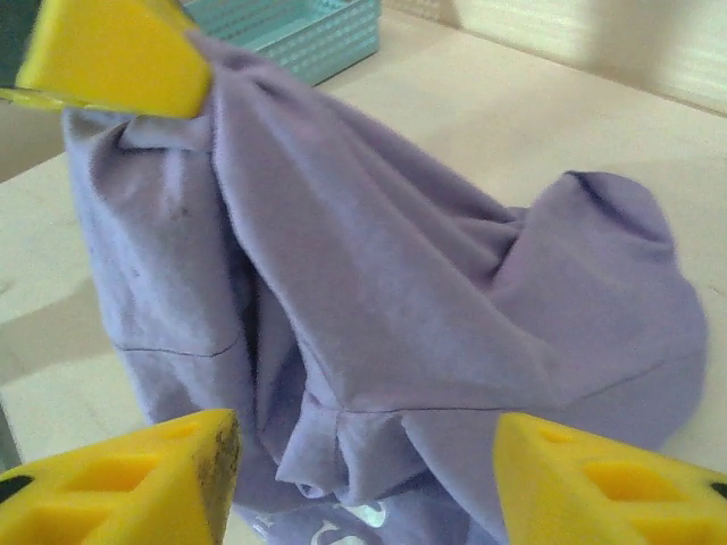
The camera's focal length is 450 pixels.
1. From where this photo was taken, how far away is point <155, 32> in inches? Format: JSON
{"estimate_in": 4.2}
2. Which of point <623, 421> and point <114, 73> is at the greater distance from the camera? Format: JSON
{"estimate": "point <623, 421>"}
3. Say whether point <667, 67> sits closer to the lens than point <337, 516> does. Format: JSON
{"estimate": false}
4. Estimate how far point <677, 354> lies from point <173, 107> in the physical scene. Measure in inches. Format: JSON
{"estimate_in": 13.4}
5. Between point <677, 354> and point <173, 107>, what's closest to the camera? Format: JSON
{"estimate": "point <173, 107>"}
6. Could you tell me how far apart point <114, 73> and point <667, 67> really are in inches? Format: JSON
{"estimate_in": 23.4}
